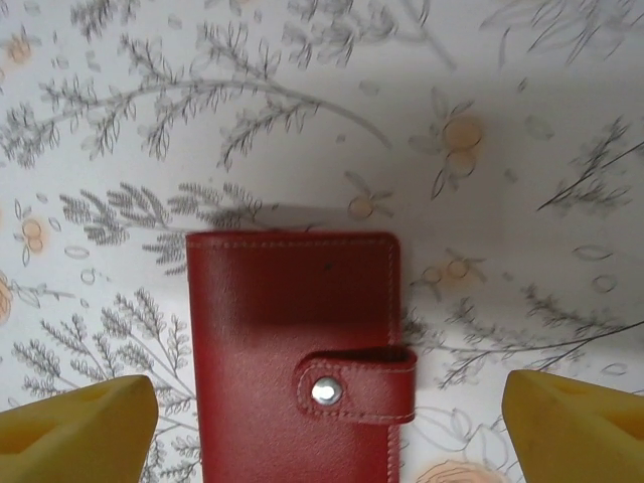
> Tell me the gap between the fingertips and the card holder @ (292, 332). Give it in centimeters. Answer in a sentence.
Distance from the claw tips to the card holder @ (292, 332) is estimated at 4.3 cm.
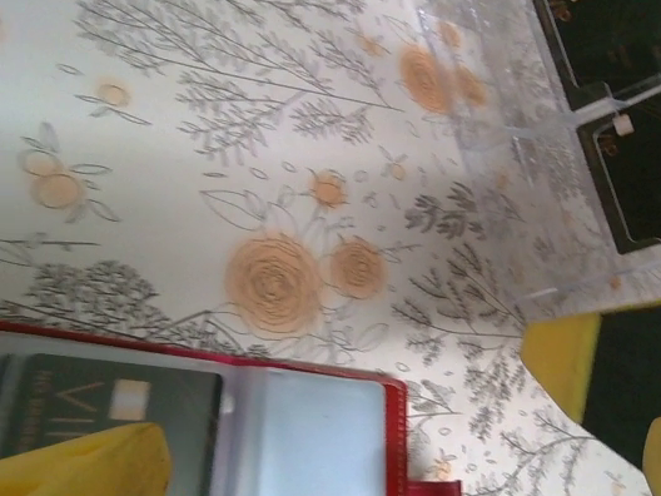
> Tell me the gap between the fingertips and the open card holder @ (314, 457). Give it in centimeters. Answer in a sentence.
Distance from the claw tips to the open card holder @ (314, 457) is estimated at 9.3 cm.
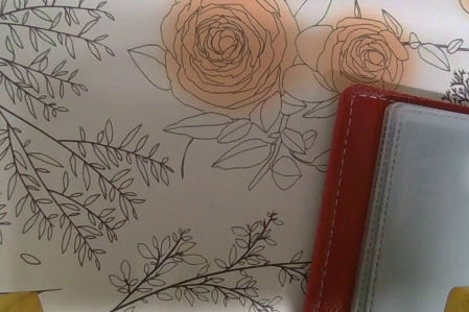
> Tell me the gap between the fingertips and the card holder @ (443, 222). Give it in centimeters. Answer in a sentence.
Distance from the claw tips to the card holder @ (443, 222) is estimated at 6.8 cm.
